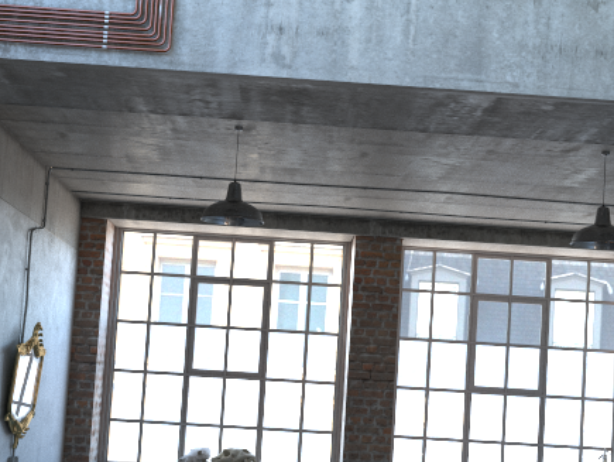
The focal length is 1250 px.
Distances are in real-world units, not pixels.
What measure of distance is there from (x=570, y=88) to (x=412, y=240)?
8.51 m

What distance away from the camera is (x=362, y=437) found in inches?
568

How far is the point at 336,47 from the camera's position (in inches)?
253

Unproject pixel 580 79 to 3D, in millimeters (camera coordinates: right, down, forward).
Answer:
(1404, -773, 6432)

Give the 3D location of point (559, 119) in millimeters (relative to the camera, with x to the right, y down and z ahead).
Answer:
(1397, -615, 6928)

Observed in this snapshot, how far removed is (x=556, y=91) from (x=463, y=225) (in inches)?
327

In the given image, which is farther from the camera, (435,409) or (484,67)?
(435,409)

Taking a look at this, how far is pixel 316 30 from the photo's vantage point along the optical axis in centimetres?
644

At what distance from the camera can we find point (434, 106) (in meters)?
6.82

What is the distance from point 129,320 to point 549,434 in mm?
5350

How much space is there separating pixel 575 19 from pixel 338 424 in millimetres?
9351

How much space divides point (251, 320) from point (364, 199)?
9.29 ft

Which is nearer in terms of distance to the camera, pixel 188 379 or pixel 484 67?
pixel 484 67

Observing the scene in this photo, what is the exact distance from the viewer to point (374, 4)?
254 inches

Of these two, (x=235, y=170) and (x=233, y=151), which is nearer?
(x=233, y=151)

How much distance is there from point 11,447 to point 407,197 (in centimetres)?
464

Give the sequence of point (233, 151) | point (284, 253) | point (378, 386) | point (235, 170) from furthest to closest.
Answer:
point (284, 253), point (378, 386), point (235, 170), point (233, 151)

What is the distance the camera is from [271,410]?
15.2 meters

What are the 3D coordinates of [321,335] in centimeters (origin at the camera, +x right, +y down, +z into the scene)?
(18, 129, 1535)

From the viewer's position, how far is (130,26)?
6415 mm

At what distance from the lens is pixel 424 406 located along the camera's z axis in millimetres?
15274

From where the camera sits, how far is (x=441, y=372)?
15.3 m

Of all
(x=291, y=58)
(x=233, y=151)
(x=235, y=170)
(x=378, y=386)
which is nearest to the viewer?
(x=291, y=58)
